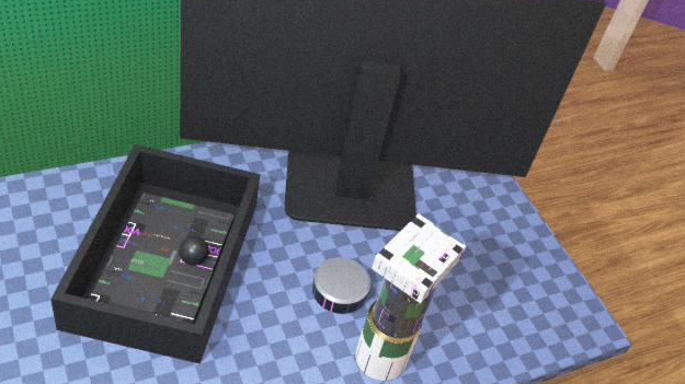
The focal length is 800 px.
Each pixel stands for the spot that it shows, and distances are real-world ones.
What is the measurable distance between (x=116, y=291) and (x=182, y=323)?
5.67 inches

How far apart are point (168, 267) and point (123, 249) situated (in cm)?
7.3

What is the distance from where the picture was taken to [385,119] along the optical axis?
3.959 ft

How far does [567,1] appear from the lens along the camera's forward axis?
107.8 cm

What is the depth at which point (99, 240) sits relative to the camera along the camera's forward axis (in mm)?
1154

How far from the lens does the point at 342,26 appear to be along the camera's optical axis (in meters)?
1.113

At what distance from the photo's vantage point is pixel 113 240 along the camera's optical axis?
1.218 metres

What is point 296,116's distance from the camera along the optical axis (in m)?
1.239

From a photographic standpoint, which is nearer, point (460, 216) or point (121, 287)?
point (121, 287)

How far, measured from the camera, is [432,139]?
127.3 cm

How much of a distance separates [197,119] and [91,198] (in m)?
0.209

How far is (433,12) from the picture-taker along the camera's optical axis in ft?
3.588

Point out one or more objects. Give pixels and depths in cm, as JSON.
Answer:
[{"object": "can", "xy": [341, 286], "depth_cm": 118.4}, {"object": "ball", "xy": [193, 251], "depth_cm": 116.5}, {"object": "monitor", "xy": [369, 72], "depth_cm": 113.9}, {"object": "book", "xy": [158, 262], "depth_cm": 118.9}]

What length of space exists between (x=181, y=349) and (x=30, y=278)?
253 mm

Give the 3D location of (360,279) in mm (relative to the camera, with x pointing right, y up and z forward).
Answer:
(26, -131, 1197)

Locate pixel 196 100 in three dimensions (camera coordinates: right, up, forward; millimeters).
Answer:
(-220, 139, 1216)
